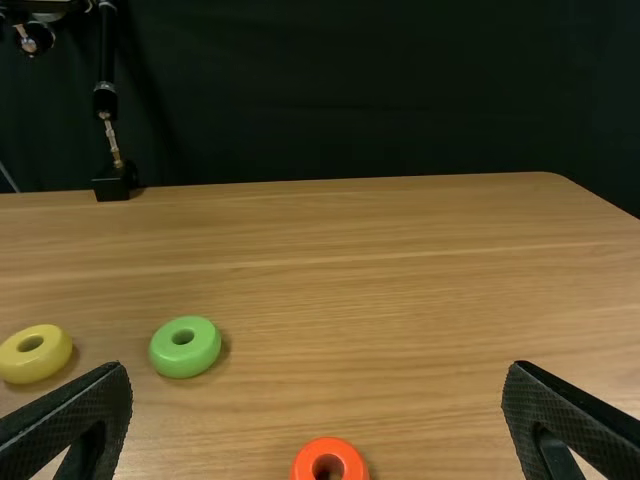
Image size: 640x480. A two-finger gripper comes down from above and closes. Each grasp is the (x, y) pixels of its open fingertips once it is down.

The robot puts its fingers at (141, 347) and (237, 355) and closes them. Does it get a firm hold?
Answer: Yes

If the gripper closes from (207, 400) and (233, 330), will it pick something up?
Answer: No

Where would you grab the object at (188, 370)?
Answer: [[136, 369], [233, 338]]

